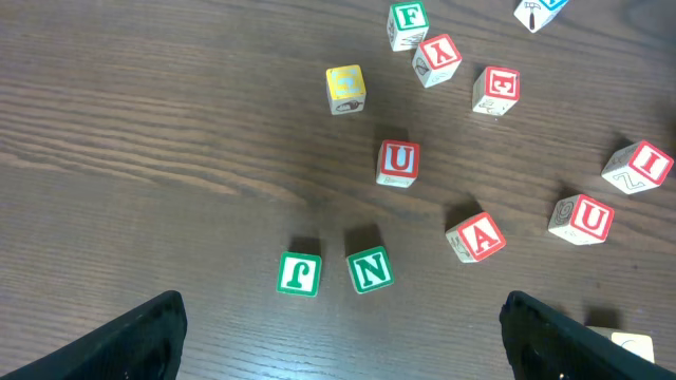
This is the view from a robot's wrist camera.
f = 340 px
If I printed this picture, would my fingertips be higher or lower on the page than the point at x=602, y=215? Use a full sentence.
In the picture, the fingertips appear lower than the point at x=602, y=215.

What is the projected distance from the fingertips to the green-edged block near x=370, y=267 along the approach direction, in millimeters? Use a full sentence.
Projected onto the approach axis, the distance from the fingertips to the green-edged block near x=370, y=267 comes to 135mm.

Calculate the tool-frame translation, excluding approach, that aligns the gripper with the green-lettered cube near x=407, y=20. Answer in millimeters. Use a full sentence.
To line the gripper up with the green-lettered cube near x=407, y=20 in its own frame, it should move 61mm right and 74mm up.

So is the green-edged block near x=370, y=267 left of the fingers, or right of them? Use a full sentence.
The green-edged block near x=370, y=267 is positioned to the gripper's right.

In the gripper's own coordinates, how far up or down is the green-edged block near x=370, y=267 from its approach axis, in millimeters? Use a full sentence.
In the gripper's own frame, the vertical correction needed to align with the green-edged block near x=370, y=267 is 93mm down.

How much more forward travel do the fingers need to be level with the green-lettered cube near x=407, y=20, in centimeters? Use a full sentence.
The remaining forward travel before the fingers are even with the green-lettered cube near x=407, y=20 is 27.8cm.

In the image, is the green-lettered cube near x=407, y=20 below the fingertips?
No.

